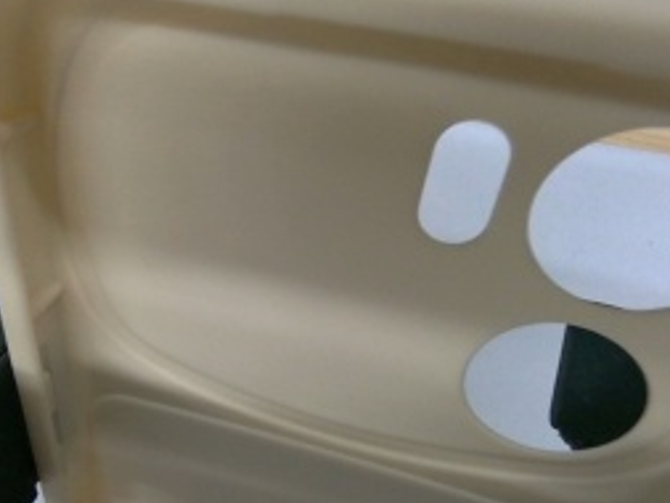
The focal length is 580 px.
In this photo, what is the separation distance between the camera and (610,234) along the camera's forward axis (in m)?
0.183

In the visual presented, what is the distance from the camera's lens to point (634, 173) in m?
0.190

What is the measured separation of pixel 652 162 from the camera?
191mm

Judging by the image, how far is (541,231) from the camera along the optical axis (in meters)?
0.183

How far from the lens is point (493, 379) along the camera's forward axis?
6.65 inches

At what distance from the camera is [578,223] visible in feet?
0.604

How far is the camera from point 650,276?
0.589 ft
